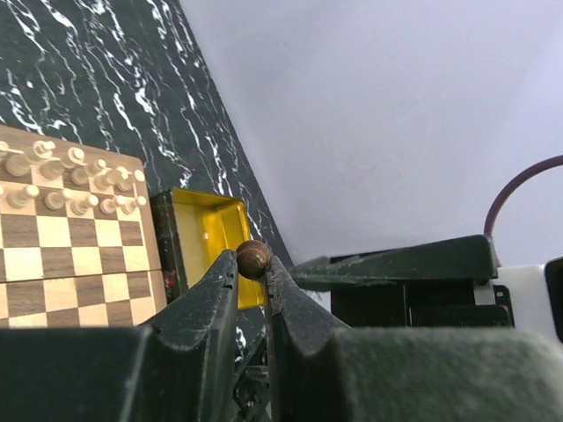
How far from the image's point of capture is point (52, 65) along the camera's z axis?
42.1cm

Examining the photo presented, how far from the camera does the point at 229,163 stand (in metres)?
0.712

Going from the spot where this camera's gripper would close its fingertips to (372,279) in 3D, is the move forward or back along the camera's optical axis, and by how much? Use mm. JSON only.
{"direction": "forward", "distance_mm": 51}

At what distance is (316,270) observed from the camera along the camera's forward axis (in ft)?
0.644

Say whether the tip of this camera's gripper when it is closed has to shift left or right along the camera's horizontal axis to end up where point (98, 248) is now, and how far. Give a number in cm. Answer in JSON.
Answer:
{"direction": "left", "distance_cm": 17.5}

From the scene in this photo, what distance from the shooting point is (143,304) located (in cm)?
40.8

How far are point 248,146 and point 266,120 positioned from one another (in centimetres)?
6.8

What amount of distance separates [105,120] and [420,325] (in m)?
0.432

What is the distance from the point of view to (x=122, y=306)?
0.382 metres

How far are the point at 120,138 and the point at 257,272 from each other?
16.81 inches

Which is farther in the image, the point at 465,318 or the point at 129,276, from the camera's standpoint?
the point at 129,276

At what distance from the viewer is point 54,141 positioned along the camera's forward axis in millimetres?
369

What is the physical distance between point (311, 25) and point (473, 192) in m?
0.414

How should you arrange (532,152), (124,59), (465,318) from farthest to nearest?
(532,152), (124,59), (465,318)

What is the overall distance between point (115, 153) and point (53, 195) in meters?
0.110

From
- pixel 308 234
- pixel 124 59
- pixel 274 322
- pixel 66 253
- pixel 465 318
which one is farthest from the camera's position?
pixel 308 234

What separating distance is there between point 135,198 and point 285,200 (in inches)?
16.87

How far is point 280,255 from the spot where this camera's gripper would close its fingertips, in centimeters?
64.4

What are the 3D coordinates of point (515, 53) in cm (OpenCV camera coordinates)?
(36.1, -24.4, 60.8)

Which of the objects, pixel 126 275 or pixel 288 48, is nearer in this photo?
pixel 126 275

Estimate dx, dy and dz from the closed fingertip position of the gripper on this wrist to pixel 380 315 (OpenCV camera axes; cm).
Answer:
(7.1, 4.3, 7.9)

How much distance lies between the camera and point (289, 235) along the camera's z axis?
828 mm

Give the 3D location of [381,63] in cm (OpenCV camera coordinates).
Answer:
(17.2, -25.5, 67.1)

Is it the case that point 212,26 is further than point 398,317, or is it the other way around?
point 212,26

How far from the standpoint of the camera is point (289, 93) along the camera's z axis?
28.96 inches

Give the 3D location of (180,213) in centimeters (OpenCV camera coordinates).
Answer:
(-14.7, 0.3, 54.5)

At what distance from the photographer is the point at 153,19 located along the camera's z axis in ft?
2.061
